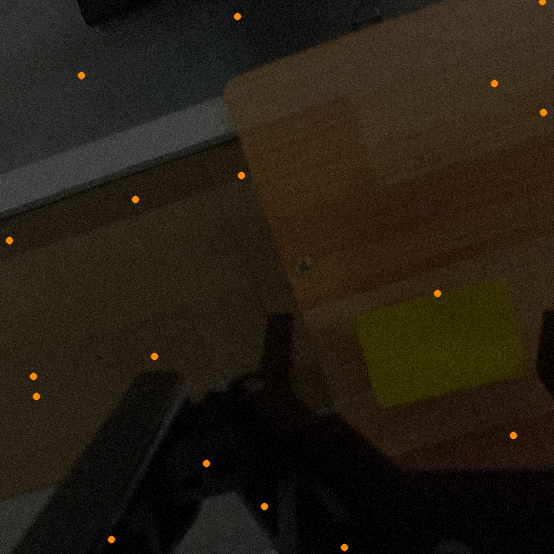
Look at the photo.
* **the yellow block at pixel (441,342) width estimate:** 4 cm
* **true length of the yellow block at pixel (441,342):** 5 cm
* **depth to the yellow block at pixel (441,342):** 19 cm
